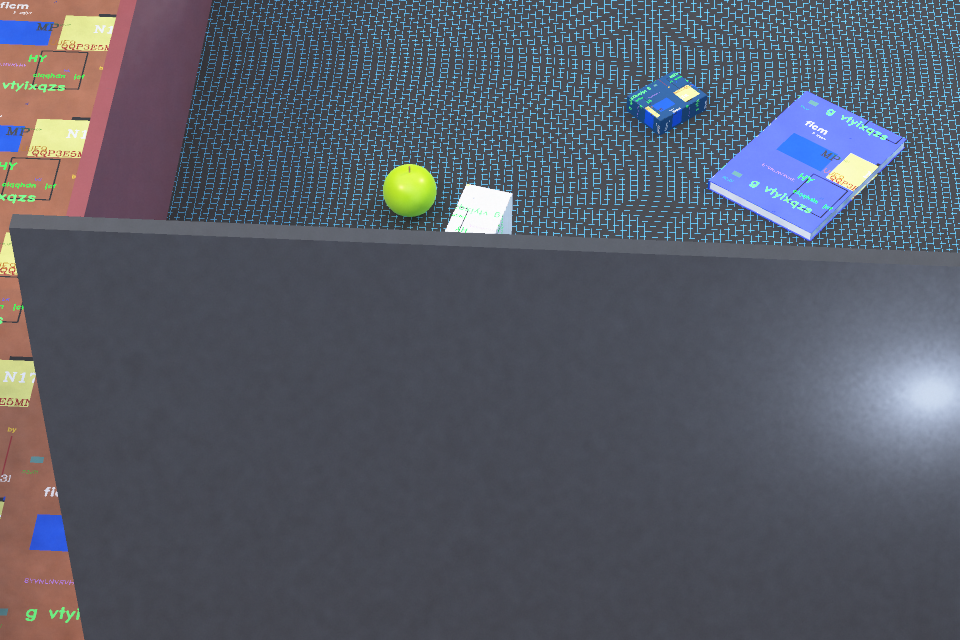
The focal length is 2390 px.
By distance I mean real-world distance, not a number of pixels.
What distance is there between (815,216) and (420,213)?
20.72 inches

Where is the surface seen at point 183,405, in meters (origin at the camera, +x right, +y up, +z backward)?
(-0.315, -0.091, -2.541)

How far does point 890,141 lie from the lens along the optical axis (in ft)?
10.805

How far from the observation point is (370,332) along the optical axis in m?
2.447

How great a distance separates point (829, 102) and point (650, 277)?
1.064m

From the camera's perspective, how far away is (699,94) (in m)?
3.341

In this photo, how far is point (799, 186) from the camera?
322.8 centimetres

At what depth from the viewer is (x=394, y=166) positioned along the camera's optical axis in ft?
10.740

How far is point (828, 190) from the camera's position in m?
3.223

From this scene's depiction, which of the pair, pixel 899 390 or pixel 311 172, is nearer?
pixel 899 390

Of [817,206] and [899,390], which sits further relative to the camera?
[817,206]

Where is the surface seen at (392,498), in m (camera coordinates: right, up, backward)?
(-0.096, -0.197, -2.633)

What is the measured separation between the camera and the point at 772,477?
2.575 m

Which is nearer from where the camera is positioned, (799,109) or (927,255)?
(927,255)

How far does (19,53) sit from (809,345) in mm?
2543

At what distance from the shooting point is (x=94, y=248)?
2.381 m

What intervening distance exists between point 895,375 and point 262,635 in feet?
2.755
